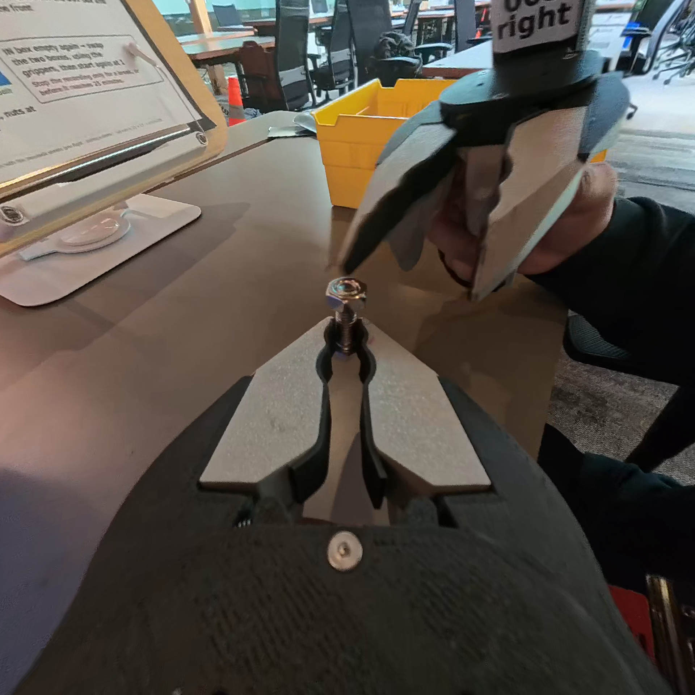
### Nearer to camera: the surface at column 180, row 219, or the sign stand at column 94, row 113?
Closer: the sign stand at column 94, row 113

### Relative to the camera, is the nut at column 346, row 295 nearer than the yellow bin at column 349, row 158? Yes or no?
yes

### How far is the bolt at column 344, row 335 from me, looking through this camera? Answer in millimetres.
The depth is 127mm.

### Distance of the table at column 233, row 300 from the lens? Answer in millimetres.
The table at column 233, row 300 sits about 278mm away.

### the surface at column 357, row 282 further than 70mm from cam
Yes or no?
yes

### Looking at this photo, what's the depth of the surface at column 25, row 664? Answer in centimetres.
It's about 12.5cm away.

